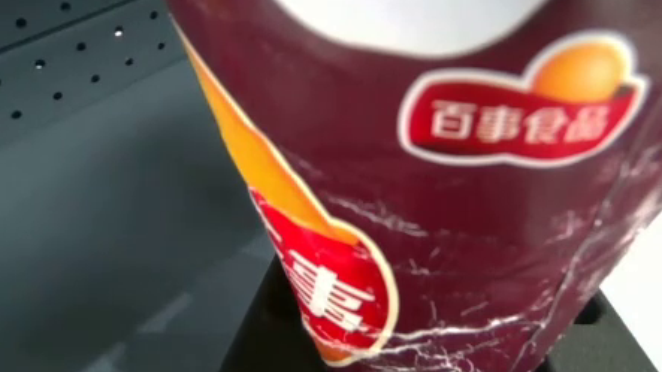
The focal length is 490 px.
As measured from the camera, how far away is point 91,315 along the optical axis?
0.244 m

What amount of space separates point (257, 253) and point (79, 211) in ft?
0.326

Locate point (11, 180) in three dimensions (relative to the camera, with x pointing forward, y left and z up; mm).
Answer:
(290, 177, 3)

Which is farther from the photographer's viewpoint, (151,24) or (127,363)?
(151,24)

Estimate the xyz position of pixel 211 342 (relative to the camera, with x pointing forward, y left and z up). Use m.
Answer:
(0.240, 0.057, -0.076)

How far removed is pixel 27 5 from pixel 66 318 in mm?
167

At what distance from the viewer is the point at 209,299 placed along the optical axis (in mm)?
254

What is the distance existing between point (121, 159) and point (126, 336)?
0.114 metres

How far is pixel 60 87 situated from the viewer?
31.4cm

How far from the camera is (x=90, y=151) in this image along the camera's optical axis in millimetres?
309

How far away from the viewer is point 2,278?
250mm

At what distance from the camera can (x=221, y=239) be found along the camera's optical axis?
0.908 ft

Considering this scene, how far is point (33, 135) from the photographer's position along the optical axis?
1.034 ft

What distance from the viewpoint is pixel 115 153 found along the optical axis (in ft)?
1.015

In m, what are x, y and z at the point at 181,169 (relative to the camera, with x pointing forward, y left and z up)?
(0.305, 0.088, 0.010)

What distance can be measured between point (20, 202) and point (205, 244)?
102 millimetres

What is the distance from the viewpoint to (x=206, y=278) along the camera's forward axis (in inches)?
10.29

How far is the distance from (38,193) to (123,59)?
103 mm

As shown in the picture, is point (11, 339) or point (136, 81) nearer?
point (11, 339)

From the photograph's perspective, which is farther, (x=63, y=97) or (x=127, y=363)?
(x=63, y=97)

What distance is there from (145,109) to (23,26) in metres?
0.078
